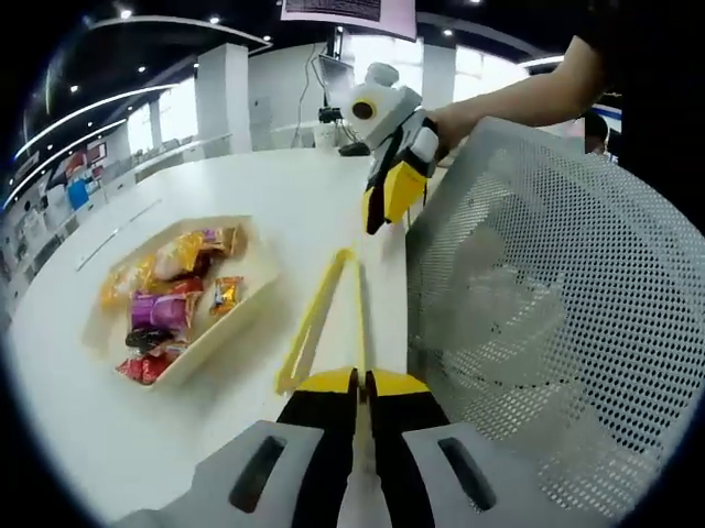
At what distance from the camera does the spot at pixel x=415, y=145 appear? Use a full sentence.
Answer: The spot at pixel x=415, y=145 is at a depth of 17.0 centimetres.
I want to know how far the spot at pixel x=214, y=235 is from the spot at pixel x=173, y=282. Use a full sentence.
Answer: The estimated distance from the spot at pixel x=173, y=282 to the spot at pixel x=214, y=235 is 6.8 centimetres.
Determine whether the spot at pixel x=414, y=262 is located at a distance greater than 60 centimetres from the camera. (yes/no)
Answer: no
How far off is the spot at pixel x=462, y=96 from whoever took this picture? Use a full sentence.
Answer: The camera depth at the spot at pixel x=462, y=96 is 308.3 centimetres.
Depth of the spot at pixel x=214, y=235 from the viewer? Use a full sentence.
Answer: The photo places the spot at pixel x=214, y=235 at a depth of 20.5 centimetres.
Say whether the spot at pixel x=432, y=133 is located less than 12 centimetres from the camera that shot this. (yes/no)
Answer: no
